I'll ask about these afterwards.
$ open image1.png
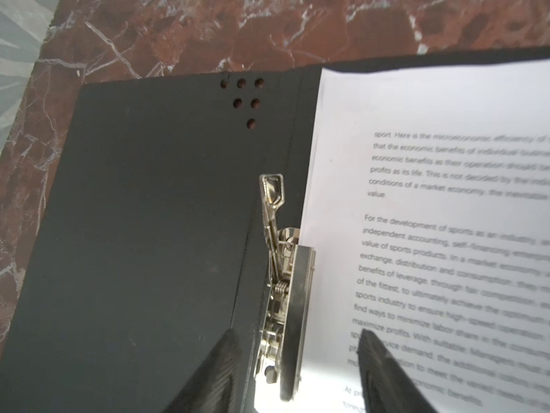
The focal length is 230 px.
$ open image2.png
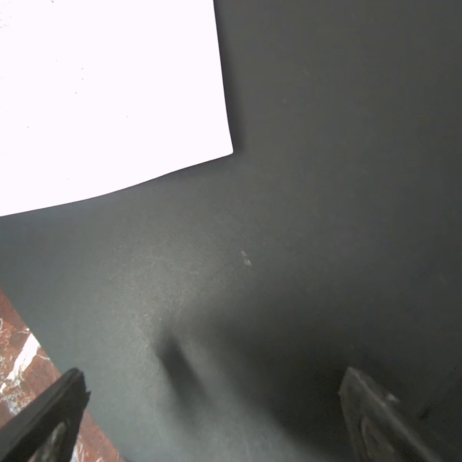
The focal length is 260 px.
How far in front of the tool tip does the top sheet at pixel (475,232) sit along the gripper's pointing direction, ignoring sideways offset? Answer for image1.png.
Around 3.4cm to go.
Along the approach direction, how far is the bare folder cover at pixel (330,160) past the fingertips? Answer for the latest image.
4.1cm forward.
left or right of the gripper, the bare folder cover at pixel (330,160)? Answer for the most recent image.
The bare folder cover at pixel (330,160)? right.
